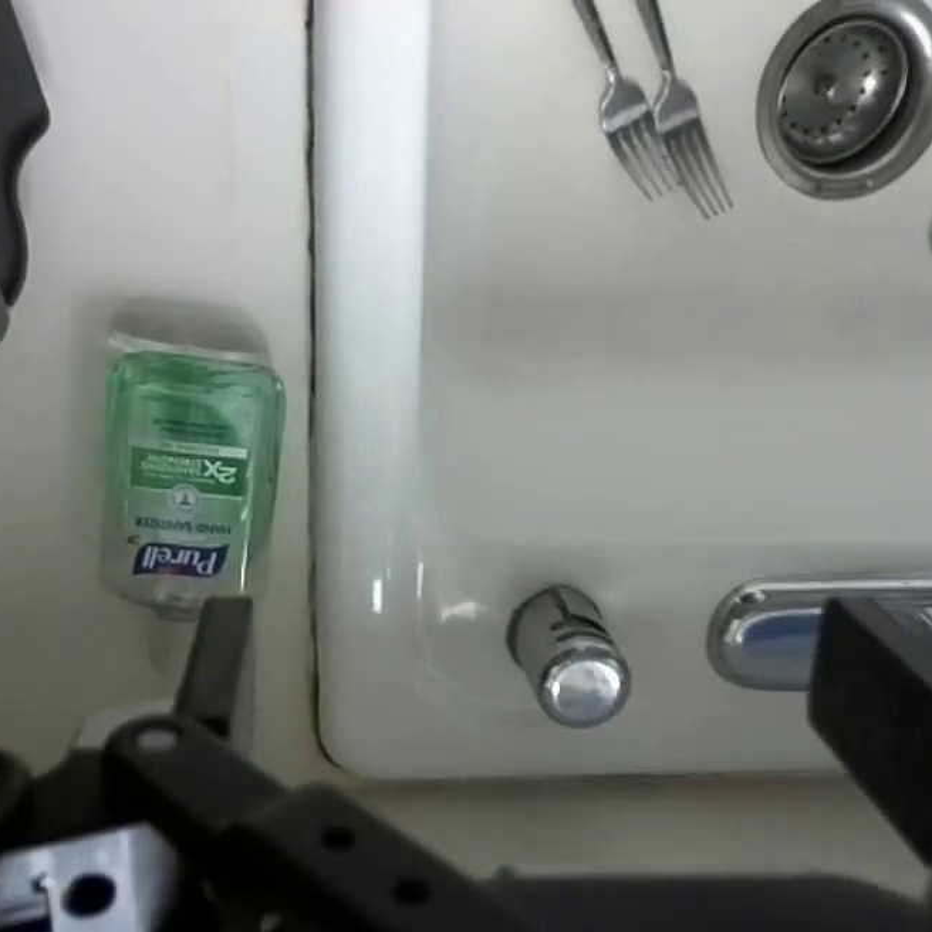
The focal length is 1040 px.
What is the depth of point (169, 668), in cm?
49.2
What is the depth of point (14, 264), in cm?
39.7
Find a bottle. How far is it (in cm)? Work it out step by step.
Location: (196, 407)
Opposite edges: (176, 616), (201, 349)
Size in pixels = √((201 − 176)² + (616 − 349)²) = 268 px
Physical size ≈ 11.3 cm
Distance = focal length × physical size ÷ size in pixels = 1040 × 11.3 ÷ 268 = 43.9 cm
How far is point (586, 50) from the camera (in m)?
0.568
